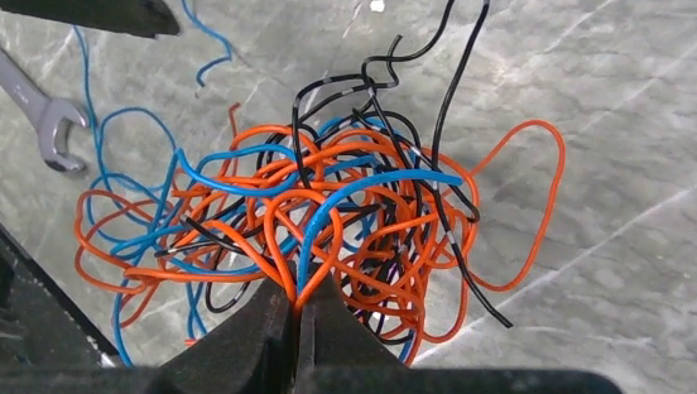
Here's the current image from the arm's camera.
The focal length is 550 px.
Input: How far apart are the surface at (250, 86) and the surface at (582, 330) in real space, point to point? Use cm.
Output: Somewhere around 19.3 cm.
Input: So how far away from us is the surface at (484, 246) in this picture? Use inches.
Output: Its depth is about 9.3 in.
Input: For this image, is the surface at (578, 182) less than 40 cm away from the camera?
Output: Yes
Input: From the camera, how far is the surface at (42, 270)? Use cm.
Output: Maybe 37.7 cm.
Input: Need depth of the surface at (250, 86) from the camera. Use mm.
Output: I'd estimate 286 mm.
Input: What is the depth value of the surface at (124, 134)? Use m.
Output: 0.330 m or so.
